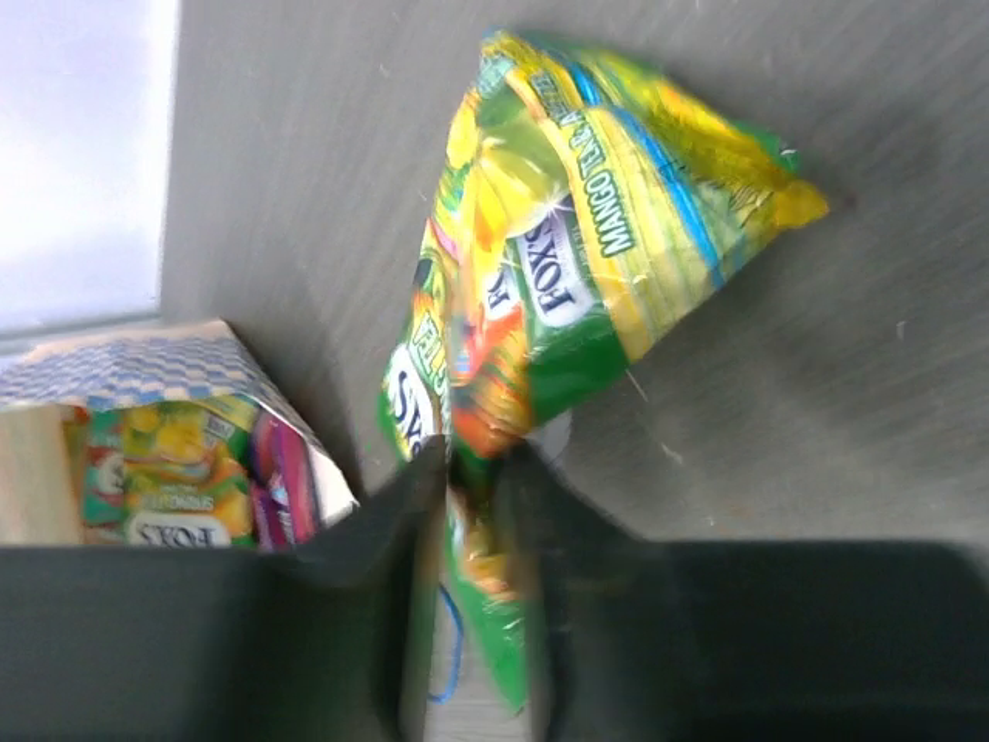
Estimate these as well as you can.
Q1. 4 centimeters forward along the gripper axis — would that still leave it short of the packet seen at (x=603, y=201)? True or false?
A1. False.

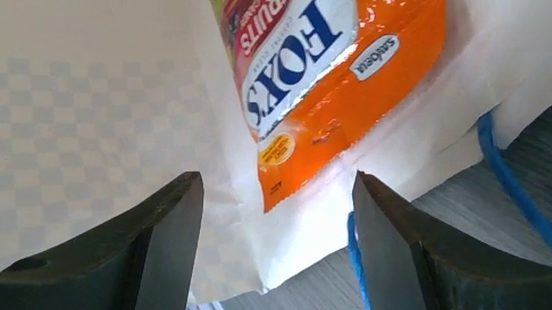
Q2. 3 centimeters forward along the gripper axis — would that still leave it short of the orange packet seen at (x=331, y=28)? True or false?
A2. True.

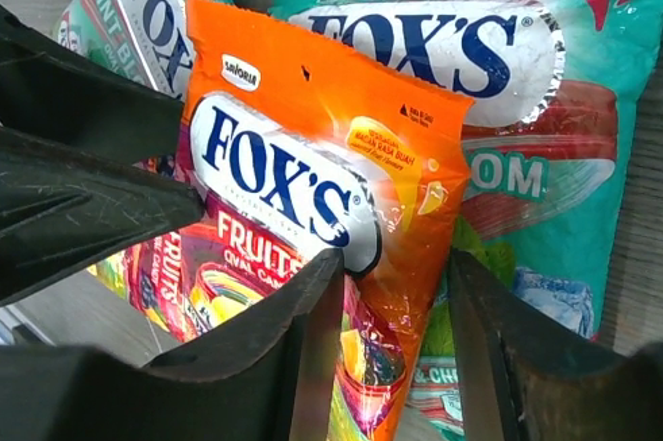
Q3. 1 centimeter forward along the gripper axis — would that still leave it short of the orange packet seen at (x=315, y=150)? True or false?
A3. True.

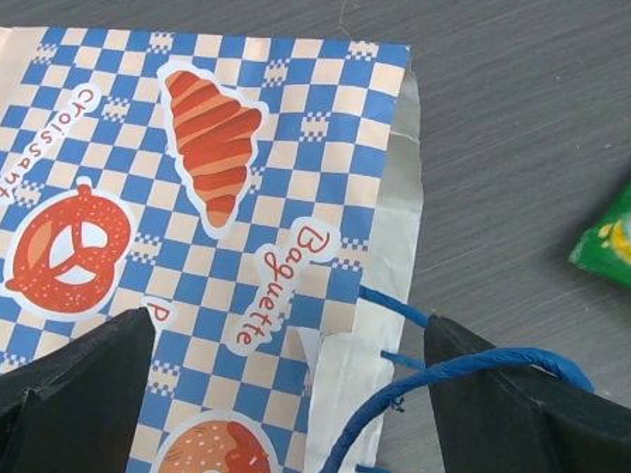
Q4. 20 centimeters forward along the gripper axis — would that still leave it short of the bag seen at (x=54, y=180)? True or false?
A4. False.

